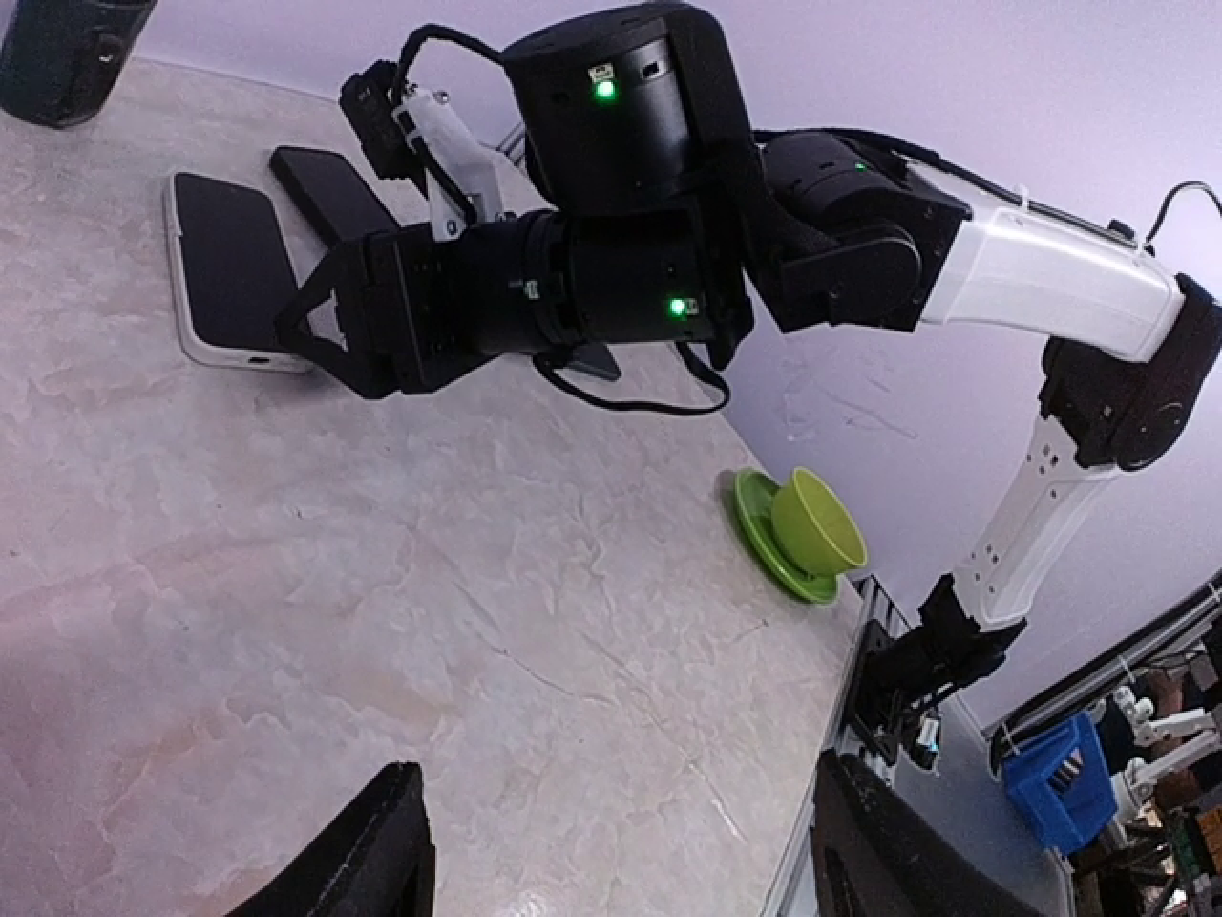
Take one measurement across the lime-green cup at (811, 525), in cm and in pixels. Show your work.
Actual span ≈ 9.4 cm
Edge pixels: (785, 486), (842, 571)
Span in the image = √((842 − 785)² + (571 − 486)²) = 102 px
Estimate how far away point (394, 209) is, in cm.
50.2
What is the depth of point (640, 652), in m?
0.38
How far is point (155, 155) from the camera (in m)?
0.32
